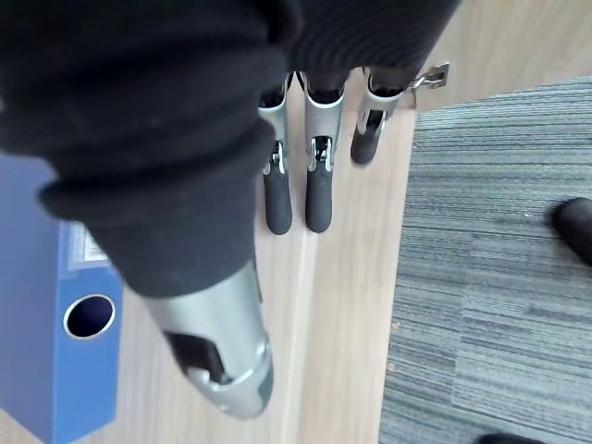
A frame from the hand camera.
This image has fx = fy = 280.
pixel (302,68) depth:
2.8 inches.
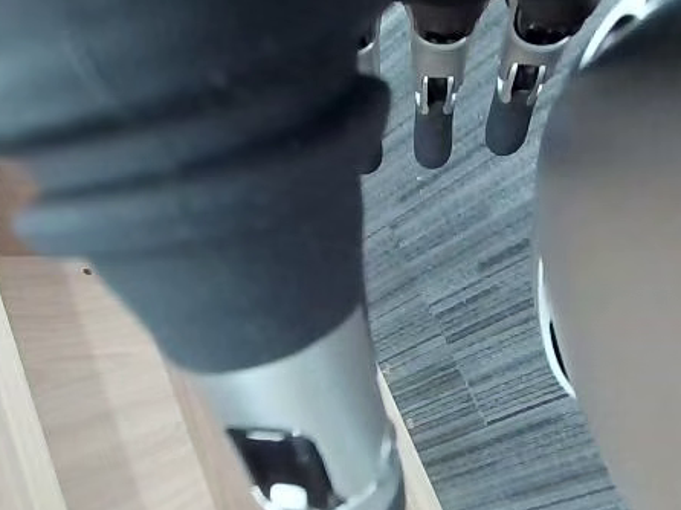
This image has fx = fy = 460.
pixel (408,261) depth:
26.4 inches.
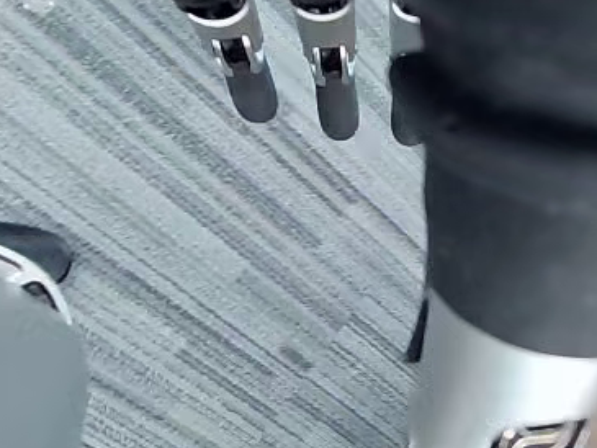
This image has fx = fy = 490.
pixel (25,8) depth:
21.8 inches.
